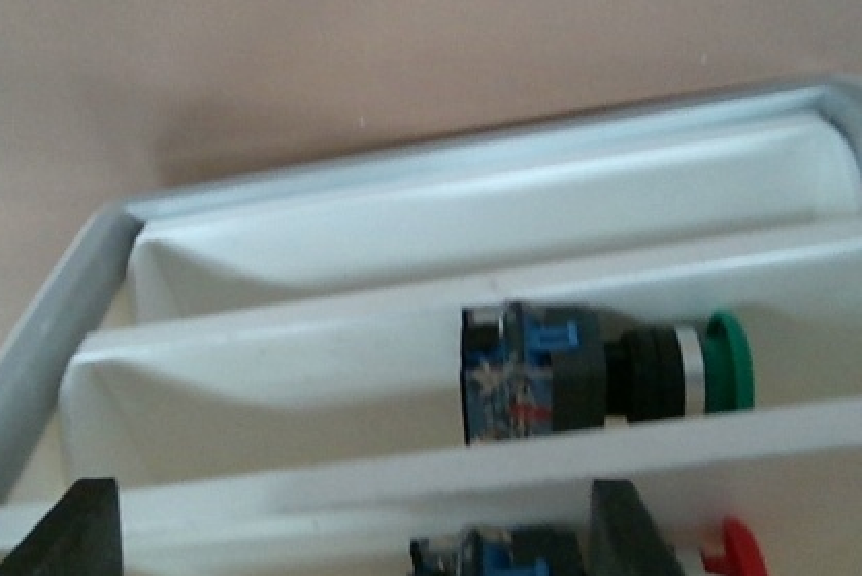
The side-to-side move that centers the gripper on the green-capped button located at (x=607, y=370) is 6.4 centimeters to the right.
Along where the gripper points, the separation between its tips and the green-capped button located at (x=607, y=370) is 5.2 centimeters.
